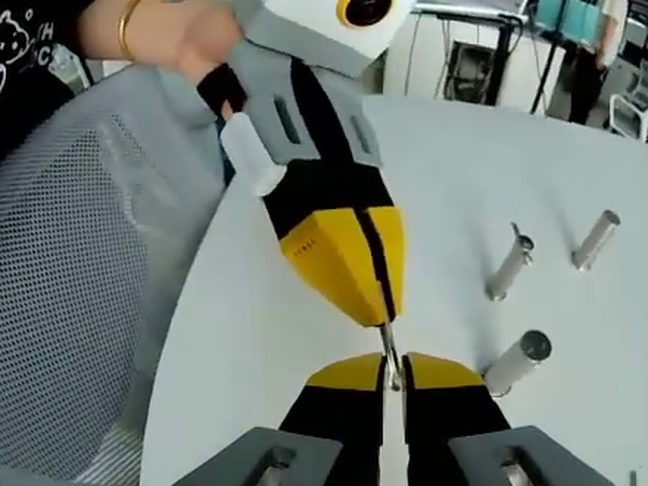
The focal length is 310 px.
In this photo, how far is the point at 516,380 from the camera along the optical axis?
0.465 feet

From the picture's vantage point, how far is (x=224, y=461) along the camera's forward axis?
51 mm

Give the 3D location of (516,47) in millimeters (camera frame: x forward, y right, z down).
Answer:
(1365, 1132, -1194)

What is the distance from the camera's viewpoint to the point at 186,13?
0.134 m

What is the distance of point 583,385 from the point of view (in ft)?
0.499

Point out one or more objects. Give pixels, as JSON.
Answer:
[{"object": "mesh chair", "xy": [52, 296]}]

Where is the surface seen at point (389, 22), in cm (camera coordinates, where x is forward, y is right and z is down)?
(12.0, 2.7, -10.5)

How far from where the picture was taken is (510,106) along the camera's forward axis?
1.649m

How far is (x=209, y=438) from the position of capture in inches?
6.32

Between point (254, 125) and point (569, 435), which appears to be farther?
point (569, 435)

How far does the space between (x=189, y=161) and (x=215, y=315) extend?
0.153 m

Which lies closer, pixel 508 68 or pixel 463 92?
pixel 508 68

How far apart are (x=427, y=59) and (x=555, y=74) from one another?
2.908ft

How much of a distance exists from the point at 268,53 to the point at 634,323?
1.146 ft

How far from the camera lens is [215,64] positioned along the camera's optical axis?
13.4cm

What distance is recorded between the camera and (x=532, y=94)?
1519mm

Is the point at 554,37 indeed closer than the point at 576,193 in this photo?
No

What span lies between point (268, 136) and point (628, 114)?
271.3cm
